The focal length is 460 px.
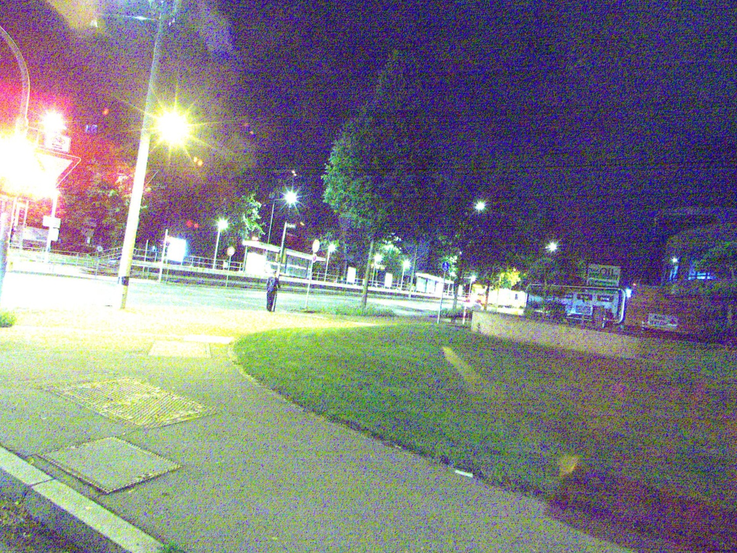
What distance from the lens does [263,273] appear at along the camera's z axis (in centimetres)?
5032

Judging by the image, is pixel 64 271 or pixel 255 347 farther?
pixel 64 271

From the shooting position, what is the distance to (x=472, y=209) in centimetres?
3575

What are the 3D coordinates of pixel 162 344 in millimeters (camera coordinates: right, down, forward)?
(-3708, 1173, 8112)

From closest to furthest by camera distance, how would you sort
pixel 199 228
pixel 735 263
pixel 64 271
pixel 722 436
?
pixel 722 436 → pixel 735 263 → pixel 64 271 → pixel 199 228

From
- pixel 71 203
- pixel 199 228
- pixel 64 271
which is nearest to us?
pixel 64 271

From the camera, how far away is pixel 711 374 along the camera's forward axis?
22.7 ft

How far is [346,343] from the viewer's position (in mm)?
8160

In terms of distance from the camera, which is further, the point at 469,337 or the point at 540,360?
the point at 469,337

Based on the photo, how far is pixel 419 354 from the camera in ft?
22.6

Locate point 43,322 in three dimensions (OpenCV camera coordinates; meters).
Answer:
(-6.65, 0.91, 9.18)

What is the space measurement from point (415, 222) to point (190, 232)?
4797 centimetres

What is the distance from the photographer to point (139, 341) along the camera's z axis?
8.12 m

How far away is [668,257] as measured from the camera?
2195 inches

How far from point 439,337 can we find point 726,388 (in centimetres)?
392

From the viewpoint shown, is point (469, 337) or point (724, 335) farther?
point (724, 335)

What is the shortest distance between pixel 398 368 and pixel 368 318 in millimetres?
14882

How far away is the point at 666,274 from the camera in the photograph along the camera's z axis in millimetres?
55688

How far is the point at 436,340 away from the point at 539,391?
7.72ft

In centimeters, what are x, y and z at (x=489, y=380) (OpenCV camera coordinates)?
(154, 128, 591)

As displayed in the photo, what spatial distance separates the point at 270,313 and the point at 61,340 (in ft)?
35.1

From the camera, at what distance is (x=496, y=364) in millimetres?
6438

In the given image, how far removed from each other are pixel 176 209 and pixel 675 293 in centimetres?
6705
